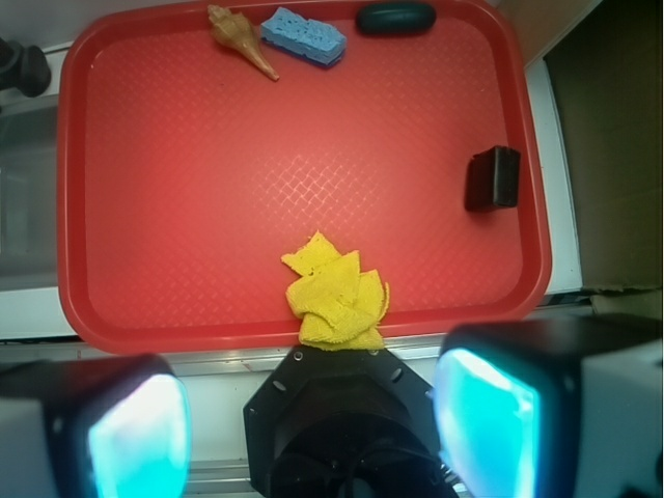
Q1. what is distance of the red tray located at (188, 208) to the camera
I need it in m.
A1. 0.301 m

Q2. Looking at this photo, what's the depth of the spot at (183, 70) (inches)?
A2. 12.2 in

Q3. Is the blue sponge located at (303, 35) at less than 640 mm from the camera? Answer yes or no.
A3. yes

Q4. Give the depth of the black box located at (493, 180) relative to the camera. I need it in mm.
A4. 275 mm

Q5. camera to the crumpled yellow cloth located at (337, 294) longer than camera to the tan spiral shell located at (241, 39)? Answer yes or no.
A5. no

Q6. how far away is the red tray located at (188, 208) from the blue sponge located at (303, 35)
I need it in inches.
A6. 7.3 in

